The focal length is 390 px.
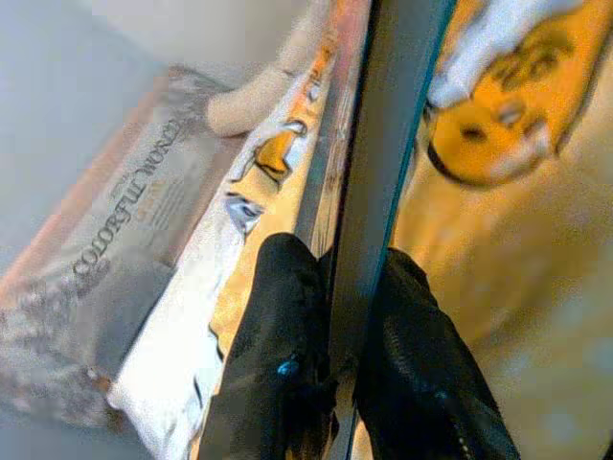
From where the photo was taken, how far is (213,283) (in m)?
0.785

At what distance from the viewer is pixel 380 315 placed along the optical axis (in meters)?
0.065

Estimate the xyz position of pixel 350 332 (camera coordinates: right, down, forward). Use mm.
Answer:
(8, 19, 70)

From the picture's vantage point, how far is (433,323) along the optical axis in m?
0.063

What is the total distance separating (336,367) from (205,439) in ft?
0.085

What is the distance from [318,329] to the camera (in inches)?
2.53

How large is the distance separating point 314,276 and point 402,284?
0.016 metres

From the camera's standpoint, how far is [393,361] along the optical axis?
0.061 m

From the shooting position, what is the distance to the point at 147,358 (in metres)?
0.989

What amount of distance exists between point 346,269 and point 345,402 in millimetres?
29

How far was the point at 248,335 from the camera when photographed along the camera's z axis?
0.063 meters

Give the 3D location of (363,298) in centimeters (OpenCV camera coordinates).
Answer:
(1.0, 1.2, 6.7)

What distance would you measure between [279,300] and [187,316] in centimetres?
85.0

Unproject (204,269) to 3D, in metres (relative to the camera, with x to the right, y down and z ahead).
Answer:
(-0.248, 0.102, 0.957)

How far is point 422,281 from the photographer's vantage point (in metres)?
0.074

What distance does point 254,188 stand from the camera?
0.525 m

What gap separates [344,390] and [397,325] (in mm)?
21
